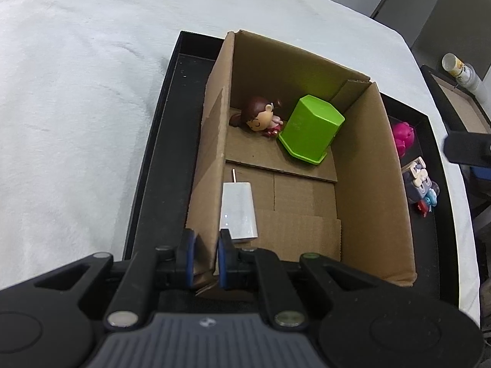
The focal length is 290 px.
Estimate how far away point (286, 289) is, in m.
0.072
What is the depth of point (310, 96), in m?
0.249
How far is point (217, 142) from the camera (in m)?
0.155
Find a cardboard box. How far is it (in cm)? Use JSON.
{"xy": [345, 208], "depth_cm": 24.4}
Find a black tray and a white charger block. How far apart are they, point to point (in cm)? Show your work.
Black tray: at (157, 219), depth ~ 22.6 cm
White charger block: at (238, 220), depth ~ 20.7 cm
Gap in the image plane ~ 6.3 cm
Depth gap = 22.6 - 20.7 = 1.9 cm
Total distance = sqrt(gap in the image plane**2 + depth gap**2) = sqrt(6.3**2 + 1.9**2) = 6.6 cm
